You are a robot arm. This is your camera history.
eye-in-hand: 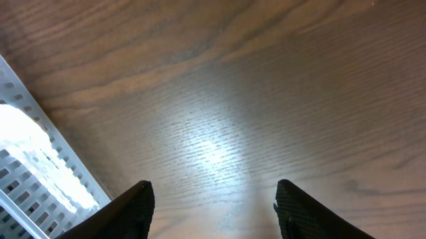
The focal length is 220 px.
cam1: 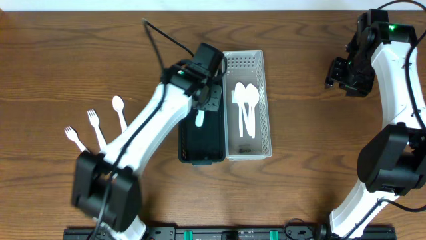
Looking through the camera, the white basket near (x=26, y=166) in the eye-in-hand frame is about 8.2 inches away.
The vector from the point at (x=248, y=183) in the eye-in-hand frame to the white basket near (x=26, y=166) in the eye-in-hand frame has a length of 9.2 inches.
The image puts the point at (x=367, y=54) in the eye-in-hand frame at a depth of 7.6 inches.
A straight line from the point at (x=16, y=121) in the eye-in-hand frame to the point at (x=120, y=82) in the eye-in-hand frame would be 4.3 inches long.
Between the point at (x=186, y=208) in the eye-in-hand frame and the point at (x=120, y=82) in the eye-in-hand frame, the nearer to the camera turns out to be the point at (x=120, y=82) in the eye-in-hand frame.
